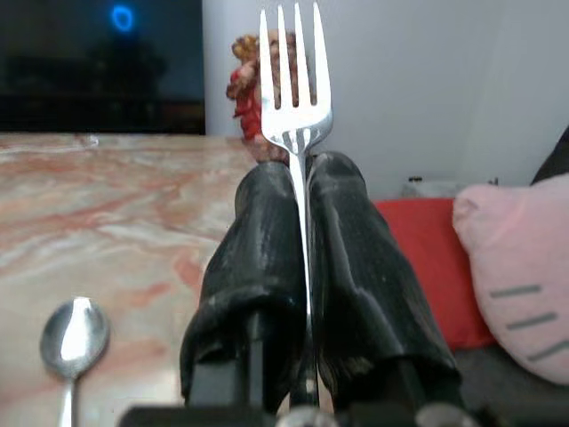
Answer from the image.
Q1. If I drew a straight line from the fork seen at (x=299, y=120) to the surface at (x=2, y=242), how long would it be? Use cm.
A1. ~40.3 cm

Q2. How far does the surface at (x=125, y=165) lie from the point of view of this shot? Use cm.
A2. ~64.6 cm

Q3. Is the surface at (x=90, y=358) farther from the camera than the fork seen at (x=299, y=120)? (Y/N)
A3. Y

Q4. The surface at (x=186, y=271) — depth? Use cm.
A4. ~34.9 cm

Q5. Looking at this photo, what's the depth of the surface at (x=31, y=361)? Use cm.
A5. ~23.8 cm

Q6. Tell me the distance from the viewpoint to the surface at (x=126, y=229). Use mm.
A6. ~422 mm

